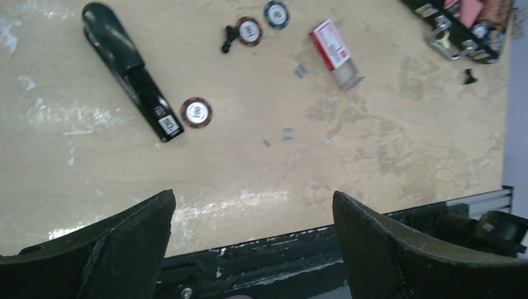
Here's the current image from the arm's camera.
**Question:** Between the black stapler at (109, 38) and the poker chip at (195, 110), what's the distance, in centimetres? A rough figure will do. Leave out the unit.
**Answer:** 12

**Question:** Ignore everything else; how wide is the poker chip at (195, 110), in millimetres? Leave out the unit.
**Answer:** 40

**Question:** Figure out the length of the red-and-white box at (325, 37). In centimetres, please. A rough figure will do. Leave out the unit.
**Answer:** 11

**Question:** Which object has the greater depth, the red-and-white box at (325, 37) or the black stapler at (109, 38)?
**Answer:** red-and-white box

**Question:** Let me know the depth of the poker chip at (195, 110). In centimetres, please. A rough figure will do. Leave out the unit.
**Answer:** 34

